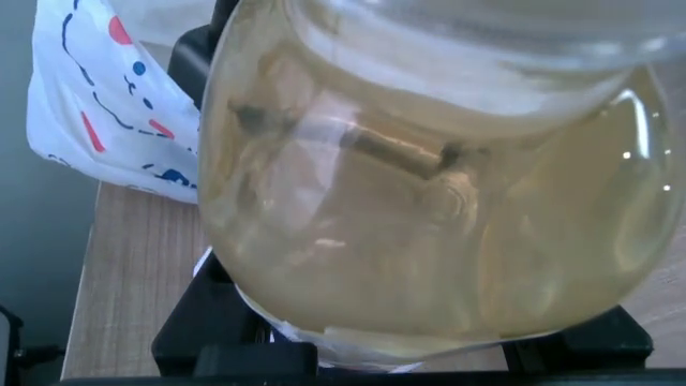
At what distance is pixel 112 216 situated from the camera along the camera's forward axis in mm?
212

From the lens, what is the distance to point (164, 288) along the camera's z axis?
0.202m

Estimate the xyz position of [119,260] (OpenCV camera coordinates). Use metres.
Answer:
(-0.128, 0.039, 0.200)

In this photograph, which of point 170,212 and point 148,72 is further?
point 170,212

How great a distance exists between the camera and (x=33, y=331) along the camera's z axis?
0.634 m

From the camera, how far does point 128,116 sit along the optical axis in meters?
0.185

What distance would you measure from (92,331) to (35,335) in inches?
25.86

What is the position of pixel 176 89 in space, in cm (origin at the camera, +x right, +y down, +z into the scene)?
(-7.8, -4.8, 16.5)

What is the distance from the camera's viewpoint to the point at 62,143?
20.8 centimetres

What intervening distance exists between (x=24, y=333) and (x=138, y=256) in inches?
25.85

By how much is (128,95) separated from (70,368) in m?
0.136

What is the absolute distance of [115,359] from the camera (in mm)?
174

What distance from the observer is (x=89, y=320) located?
7.05 inches

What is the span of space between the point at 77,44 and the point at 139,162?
0.215ft

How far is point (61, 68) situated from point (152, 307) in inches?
5.44

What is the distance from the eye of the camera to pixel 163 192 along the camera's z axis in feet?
0.705

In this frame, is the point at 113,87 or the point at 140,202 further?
the point at 140,202

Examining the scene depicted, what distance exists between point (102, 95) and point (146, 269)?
0.324 feet

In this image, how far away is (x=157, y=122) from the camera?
180 mm

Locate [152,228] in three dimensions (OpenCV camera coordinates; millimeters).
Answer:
(-118, 23, 218)
